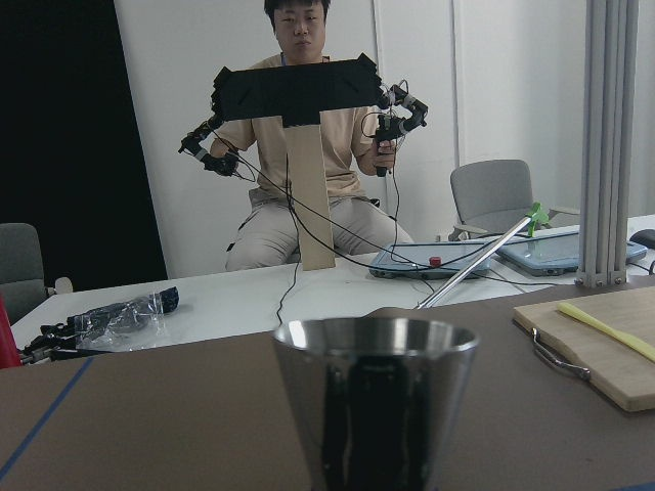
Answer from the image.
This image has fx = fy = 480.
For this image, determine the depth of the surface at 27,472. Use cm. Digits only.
46.6
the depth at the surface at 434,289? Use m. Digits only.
1.092
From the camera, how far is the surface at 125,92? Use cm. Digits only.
225.1
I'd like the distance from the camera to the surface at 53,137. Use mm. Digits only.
2235
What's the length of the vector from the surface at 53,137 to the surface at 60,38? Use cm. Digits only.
44.9
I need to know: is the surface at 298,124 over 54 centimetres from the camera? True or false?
True
